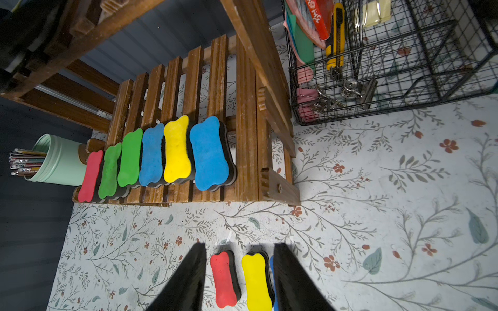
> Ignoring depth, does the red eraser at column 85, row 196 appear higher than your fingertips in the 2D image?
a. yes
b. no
a. yes
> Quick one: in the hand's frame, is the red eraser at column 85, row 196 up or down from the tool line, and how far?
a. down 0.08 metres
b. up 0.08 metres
a. down 0.08 metres
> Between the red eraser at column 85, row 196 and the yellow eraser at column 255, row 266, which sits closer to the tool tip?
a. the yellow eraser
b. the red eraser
a. the yellow eraser
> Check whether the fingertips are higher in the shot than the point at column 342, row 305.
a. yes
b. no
a. yes
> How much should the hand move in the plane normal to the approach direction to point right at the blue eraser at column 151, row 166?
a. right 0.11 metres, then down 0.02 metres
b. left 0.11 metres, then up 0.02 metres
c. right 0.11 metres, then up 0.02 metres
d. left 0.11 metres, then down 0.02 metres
d. left 0.11 metres, then down 0.02 metres
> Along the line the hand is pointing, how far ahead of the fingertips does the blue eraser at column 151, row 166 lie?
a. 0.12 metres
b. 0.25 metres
a. 0.12 metres
